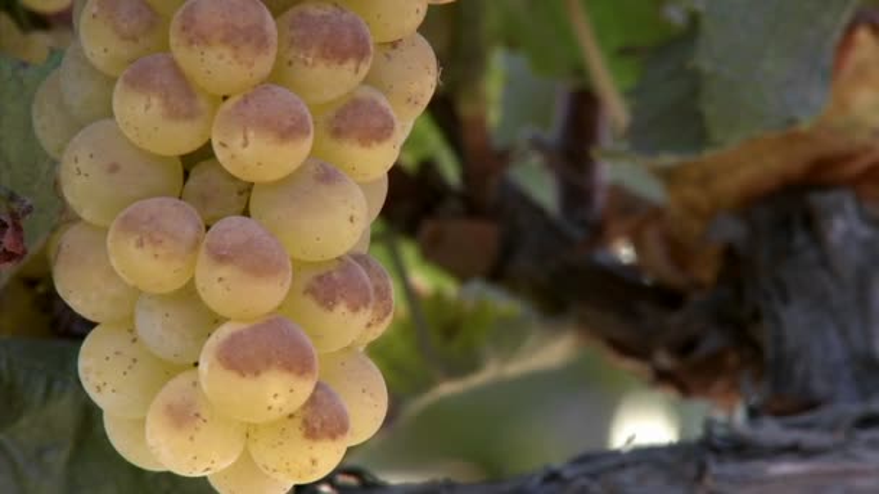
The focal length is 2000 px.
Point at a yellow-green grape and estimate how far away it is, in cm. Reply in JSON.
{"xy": [113, 174], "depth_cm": 26.7}
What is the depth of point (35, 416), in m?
0.323
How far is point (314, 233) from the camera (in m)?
0.262
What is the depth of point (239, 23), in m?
0.259
